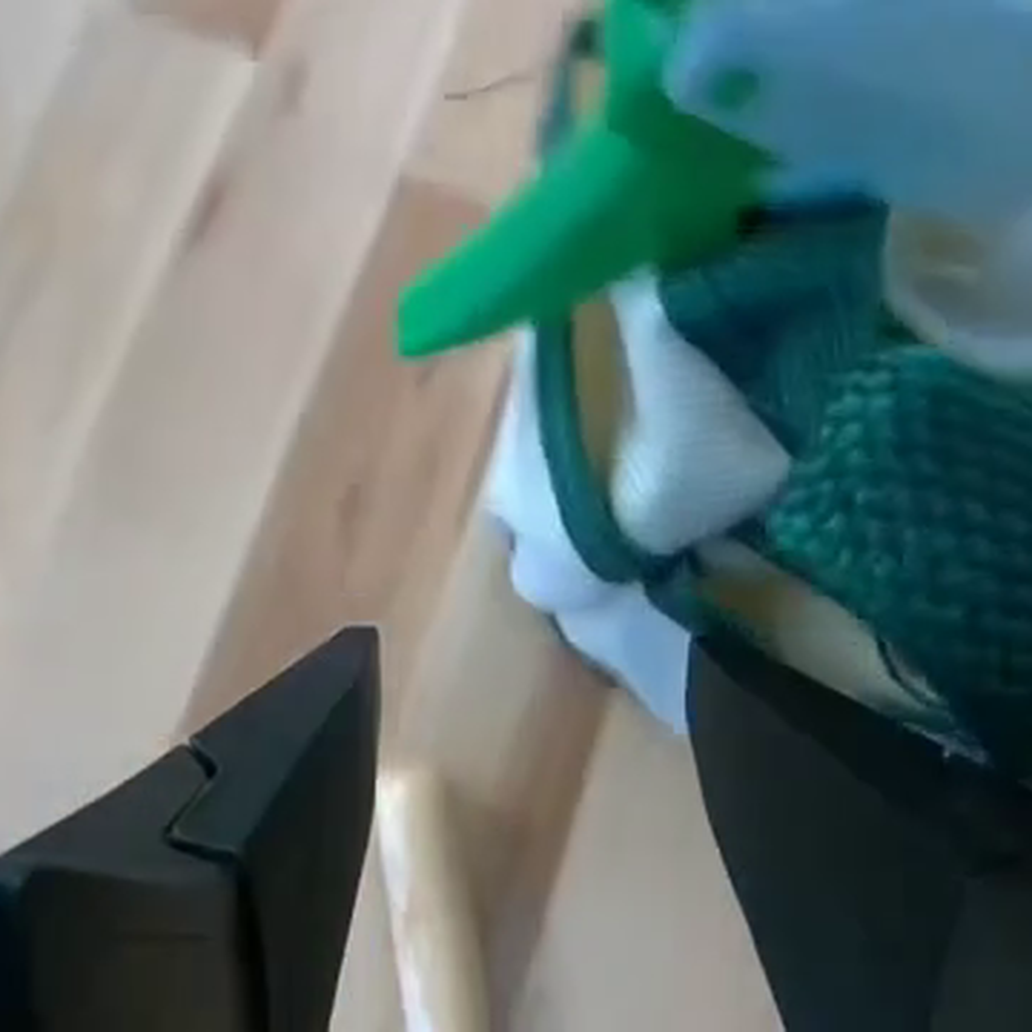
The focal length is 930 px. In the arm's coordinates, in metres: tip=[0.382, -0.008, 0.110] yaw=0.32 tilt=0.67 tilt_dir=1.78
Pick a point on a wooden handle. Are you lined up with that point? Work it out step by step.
Wooden handle: at (422, 872)
Going straight down, the gripper lands at: (459, 752)
Gap right in the image ≈ -0.008 m
Gap up in the image ≈ -0.025 m
Image right, in the arm's axes = (cos(yaw), sin(yaw)) = (cos(0.32), sin(0.32)) = (0.949, 0.315)
Image up, in the arm's axes = (-sin(yaw), cos(yaw)) = (-0.315, 0.949)
Move = gap right × image right + gap up × image up = -0.008 × (0.949, 0.315) + (-0.025) × (-0.315, 0.949) = (0.000, -0.026) m
New position = tip + move = (0.382, -0.008) + (0.000, -0.026) = (0.382, -0.034) m
Length of the move = √(0.000² + (-0.026)²) = 0.026 m
Lined up (within 0.02 m)? 0.026 ≥ 0.02, so no
